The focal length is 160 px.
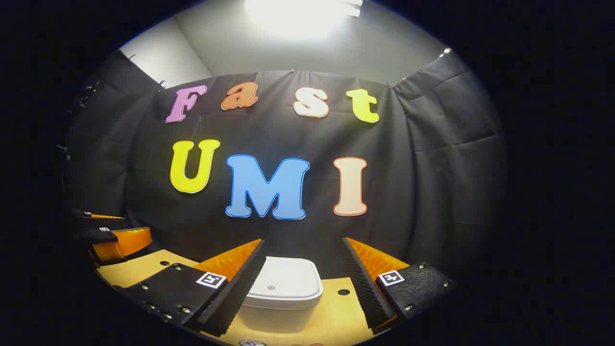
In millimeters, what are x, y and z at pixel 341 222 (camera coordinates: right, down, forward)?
(164, 232, 643)

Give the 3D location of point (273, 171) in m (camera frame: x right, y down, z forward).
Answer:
(-0.129, -0.022, 0.616)

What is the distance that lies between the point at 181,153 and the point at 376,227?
3.401ft

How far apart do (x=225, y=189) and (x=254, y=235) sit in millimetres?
249

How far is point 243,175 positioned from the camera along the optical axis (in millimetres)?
589

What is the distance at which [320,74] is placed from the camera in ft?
2.494

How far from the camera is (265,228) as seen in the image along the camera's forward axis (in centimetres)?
58.7

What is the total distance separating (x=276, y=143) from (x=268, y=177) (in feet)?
0.549

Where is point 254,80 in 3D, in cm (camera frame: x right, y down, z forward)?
(-28.6, -62.0, 67.6)

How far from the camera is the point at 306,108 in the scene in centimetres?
69.5

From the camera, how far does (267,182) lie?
0.600 metres

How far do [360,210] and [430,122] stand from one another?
2.326 ft

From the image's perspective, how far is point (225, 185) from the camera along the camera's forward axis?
0.581m

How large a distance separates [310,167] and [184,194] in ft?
1.959

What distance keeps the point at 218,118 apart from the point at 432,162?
43.85 inches

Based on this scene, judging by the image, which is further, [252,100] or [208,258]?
[252,100]

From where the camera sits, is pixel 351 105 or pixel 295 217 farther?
pixel 351 105

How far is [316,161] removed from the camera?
654 millimetres

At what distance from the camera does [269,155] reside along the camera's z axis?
62.5cm

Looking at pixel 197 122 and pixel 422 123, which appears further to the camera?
pixel 422 123

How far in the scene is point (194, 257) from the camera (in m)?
0.509
